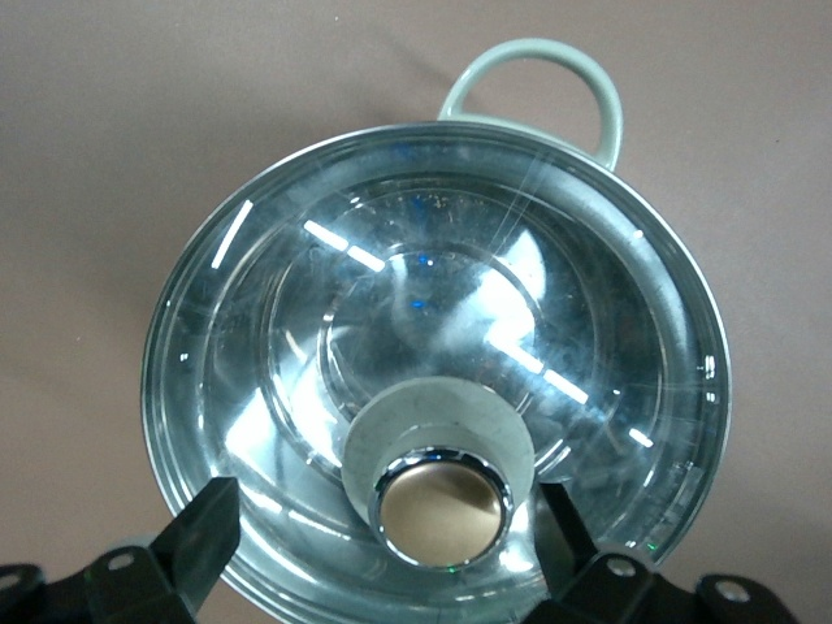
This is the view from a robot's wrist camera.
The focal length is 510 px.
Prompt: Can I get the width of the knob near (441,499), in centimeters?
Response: About 5.8cm across.

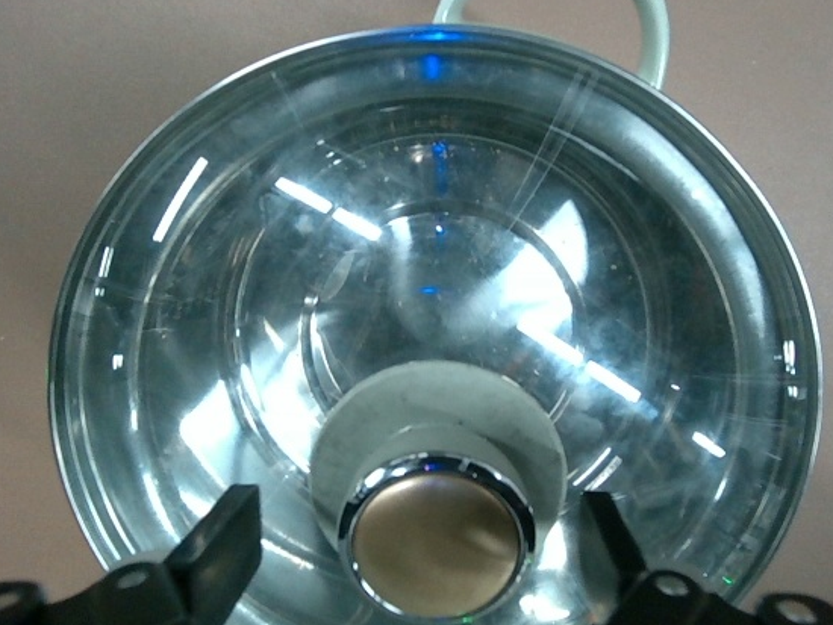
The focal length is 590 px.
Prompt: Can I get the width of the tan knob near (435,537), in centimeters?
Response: About 3.7cm across.

